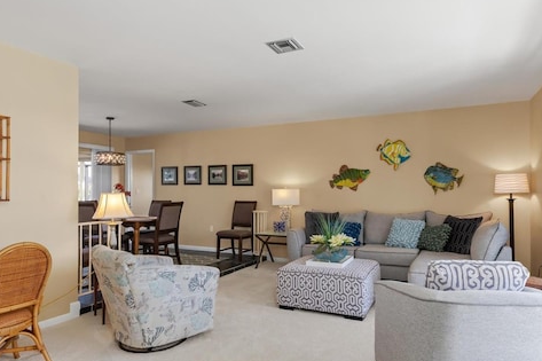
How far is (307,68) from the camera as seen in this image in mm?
3689

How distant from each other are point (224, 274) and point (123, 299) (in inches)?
109

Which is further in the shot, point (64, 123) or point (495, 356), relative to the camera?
point (64, 123)

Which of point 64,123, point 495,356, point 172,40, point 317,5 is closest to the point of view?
point 495,356

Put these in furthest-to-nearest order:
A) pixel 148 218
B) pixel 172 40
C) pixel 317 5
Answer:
1. pixel 148 218
2. pixel 172 40
3. pixel 317 5

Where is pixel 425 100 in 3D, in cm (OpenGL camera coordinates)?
(218, 112, -491)

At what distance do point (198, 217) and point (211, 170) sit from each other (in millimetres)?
1059

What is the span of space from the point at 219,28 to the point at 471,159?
4215 millimetres

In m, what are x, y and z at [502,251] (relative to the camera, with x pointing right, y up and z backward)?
(2.59, -0.80, -3.82)

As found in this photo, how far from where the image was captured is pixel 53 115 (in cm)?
358

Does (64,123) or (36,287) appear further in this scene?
(64,123)

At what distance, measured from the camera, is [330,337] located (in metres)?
3.05

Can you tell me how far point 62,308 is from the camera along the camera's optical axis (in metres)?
3.56

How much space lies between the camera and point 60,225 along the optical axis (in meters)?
3.61

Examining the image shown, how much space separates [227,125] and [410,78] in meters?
3.82

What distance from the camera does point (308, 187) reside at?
252 inches

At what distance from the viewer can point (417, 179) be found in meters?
5.52

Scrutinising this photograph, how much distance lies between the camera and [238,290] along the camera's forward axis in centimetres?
455

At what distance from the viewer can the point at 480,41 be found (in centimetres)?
295

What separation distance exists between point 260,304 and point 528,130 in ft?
14.3

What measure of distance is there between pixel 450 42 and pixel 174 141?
6105 millimetres

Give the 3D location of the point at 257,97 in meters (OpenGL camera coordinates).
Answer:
(-0.18, 1.12, -4.88)

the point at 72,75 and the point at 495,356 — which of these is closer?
the point at 495,356
